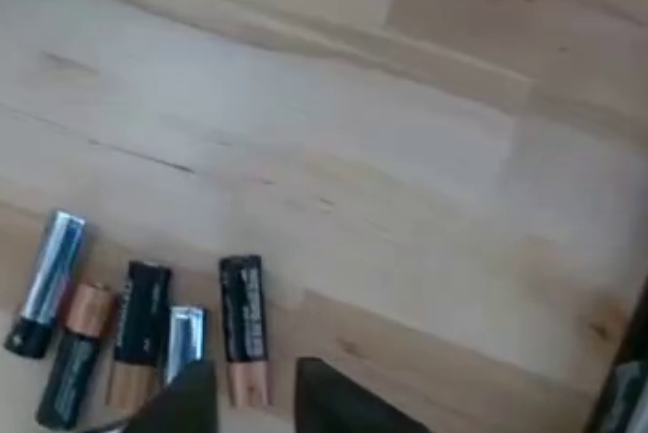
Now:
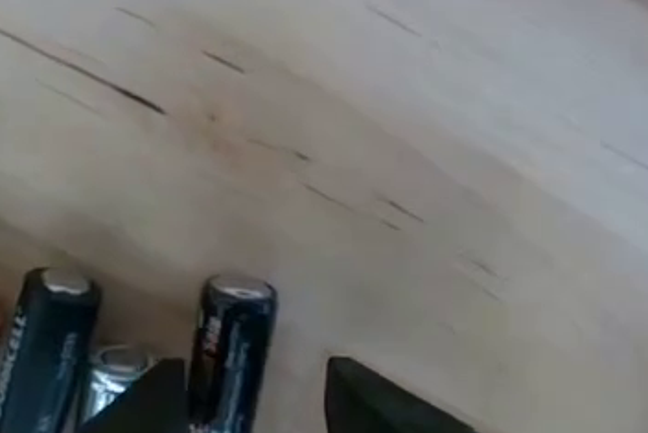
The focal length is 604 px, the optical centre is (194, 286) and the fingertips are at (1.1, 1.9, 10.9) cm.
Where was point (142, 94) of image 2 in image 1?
[182, 165]
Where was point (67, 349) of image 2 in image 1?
[155, 295]
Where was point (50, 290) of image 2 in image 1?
[145, 264]
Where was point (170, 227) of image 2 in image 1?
[204, 230]
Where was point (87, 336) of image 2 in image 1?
[165, 289]
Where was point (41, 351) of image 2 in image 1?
[142, 297]
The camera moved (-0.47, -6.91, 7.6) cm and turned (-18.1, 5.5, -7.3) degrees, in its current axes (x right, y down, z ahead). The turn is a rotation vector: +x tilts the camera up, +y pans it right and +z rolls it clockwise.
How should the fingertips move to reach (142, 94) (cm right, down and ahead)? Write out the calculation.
Match in image 1: (182, 165)
Lens distortion: small
With the camera's turn undone = (182, 165) rotated by (18.1, -5.5, 7.3) degrees = (149, -60)
Parallax in y = -60 - 94 = -154 px
Pixels from centre = -60 - 286 = -346 px
Depth = (focal length × move down - pixels from centre × move ahead) / parallax = (604 × (-6.91) - (-346) × 7.6) / (-154) = (-4173.64 - (-2629.6)) / (-154) = -1544.04 / (-154) = 10.0 cm
Right of the camera = (x - centre x) × depth / focal length = (142 - 194) × 10.0 / 604 = -0.9 cm
Down from the camera = (y - centre y) × depth / focal length = (94 - 286) × 10.0 / 604 = -3.2 cm
From the fingertips = (right, down, depth) - fingertips = (-0.9, -3.2, 10.0) - (1.1, 1.9, 10.9) = (-2.0, -5.1, -0.9) cm
Between the fingers? no
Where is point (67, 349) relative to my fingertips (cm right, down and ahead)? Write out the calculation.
Match in image 1: (155, 295)
Lens distortion: small
With the camera's turn undone = (155, 295) rotated by (18.1, -5.5, 7.3) degrees = (104, 88)
Parallax in y = 88 - 349 = -261 px
Pixels from centre = 88 - 286 = -198 px
Depth = (focal length × move down - pixels from centre × move ahead) / parallax = (604 × (-6.91) - (-198) × 7.6) / (-261) = (-4173.64 - (-1504.8)) / (-261) = -2668.84 / (-261) = 10.2 cm
Right of the camera = (x - centre x) × depth / focal length = (67 - 194) × 10.2 / 604 = -2.1 cm
Down from the camera = (y - centre y) × depth / focal length = (349 - 286) × 10.2 / 604 = 1.1 cm
From the fingertips = (right, down, depth) - fingertips = (-2.1, 1.1, 10.2) - (1.1, 1.9, 10.9) = (-3.2, -0.8, -0.7) cm
Between the fingers? maybe
